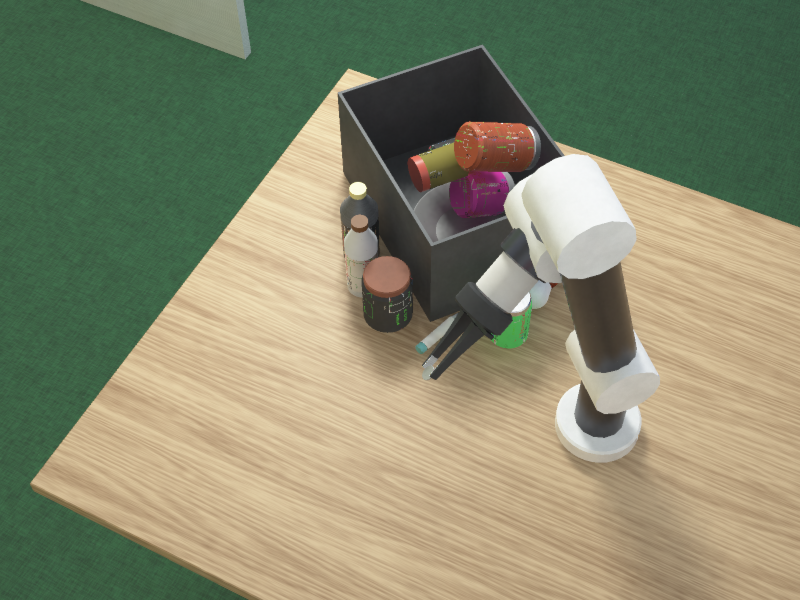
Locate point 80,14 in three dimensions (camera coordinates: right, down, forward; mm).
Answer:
(-1053, -941, 3905)

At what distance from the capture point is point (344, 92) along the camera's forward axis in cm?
218.1

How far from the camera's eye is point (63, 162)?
351.8 cm

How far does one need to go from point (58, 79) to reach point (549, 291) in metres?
2.184

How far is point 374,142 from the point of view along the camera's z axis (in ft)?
7.617

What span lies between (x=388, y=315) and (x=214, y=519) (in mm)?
461

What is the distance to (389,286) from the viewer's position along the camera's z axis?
204.3cm

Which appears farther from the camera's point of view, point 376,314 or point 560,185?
point 376,314

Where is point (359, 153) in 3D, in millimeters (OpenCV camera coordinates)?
(-75, -270, 2188)

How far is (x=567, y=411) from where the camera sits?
1.991m

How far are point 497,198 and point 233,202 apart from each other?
1.387m

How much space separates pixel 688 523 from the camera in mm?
1907

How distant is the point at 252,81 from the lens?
3711 millimetres

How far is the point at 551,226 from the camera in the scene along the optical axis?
1473 mm

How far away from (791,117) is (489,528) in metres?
2.187

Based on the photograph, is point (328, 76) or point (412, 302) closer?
point (412, 302)

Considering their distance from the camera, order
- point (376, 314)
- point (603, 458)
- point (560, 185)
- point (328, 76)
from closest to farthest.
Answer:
point (560, 185) → point (603, 458) → point (376, 314) → point (328, 76)

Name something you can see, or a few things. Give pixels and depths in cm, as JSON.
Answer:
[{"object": "marker", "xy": [434, 335], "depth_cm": 210.5}]
